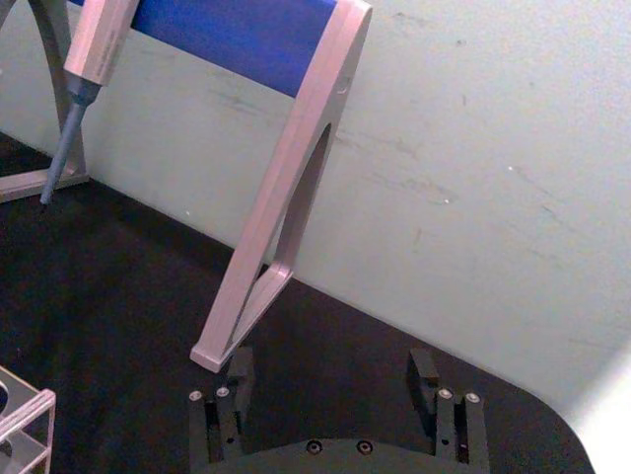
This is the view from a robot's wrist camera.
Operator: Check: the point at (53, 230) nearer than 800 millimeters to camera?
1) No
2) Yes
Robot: 2
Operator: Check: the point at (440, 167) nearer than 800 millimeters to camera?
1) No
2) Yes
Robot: 2
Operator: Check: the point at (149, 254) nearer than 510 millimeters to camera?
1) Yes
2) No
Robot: 1
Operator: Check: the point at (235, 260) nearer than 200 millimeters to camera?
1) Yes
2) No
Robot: 2
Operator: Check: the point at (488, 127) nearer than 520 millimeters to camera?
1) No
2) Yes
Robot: 2
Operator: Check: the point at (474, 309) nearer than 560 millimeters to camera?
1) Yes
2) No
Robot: 1
